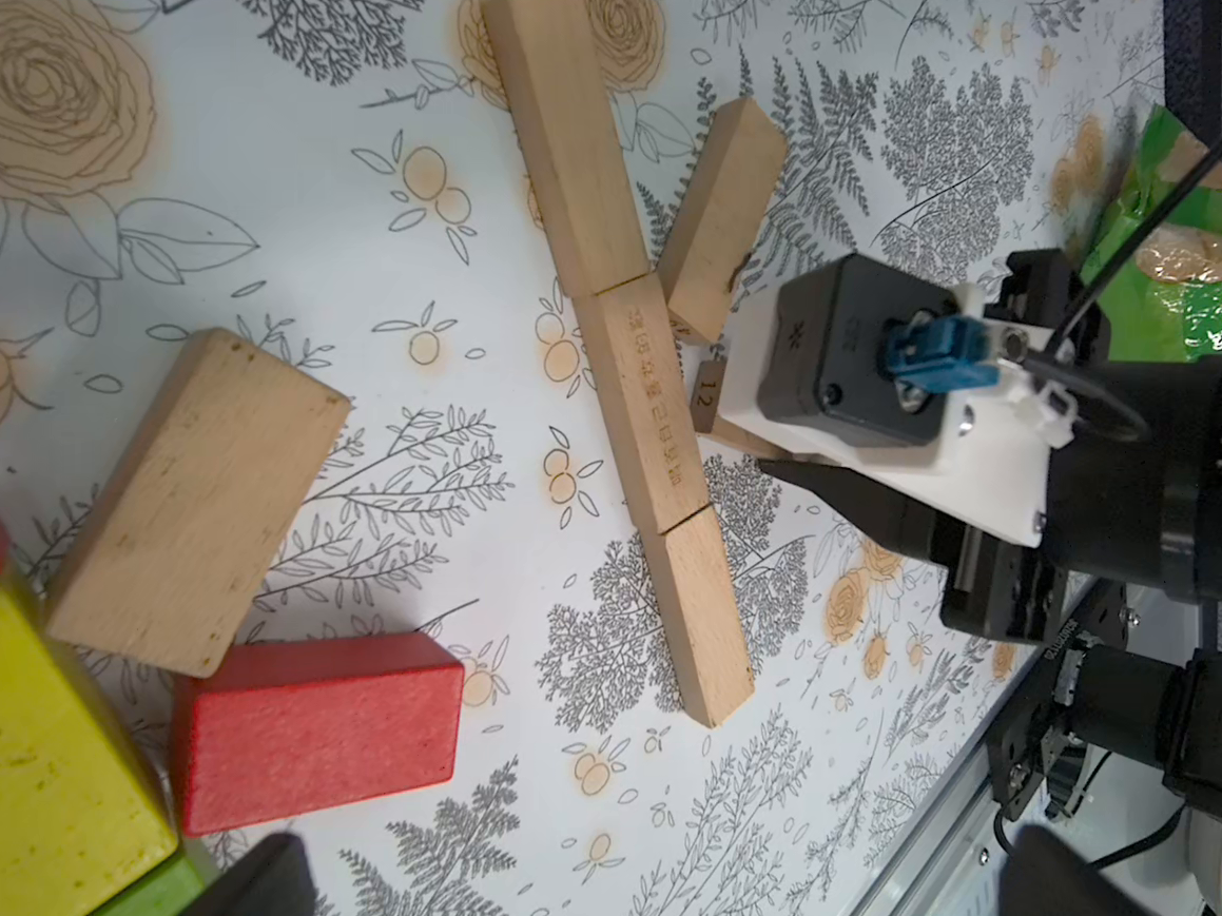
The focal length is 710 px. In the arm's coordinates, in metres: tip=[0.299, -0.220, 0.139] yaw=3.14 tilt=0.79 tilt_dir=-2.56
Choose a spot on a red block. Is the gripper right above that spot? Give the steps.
Red block: at (314, 725)
Spot straight below the gripper: (392, 672)
Offset right in the picture ≈ -0.017 m
Offset up in the picture ≈ -0.007 m
Picture right, in the arm's axes = (cos(yaw), sin(yaw)) = (cos(3.14), sin(3.14)) = (-1.000, 0.002)
Picture up, in the arm's axes = (-sin(yaw), cos(yaw)) = (-0.002, -1.000)
Move = offset right * picture right + offset up * picture up = -0.017 * (-1.000, 0.002) + (-0.007) * (-0.002, -1.000) = (0.017, 0.007) m
Goal = tip + move = (0.299, -0.220) + (0.017, 0.007) = (0.316, -0.213) m
Distance to move = sqrt(0.017^2 + 0.007^2) = 0.018 m
Lined up (within 0.02 m)? 0.018 < 0.02, so yes
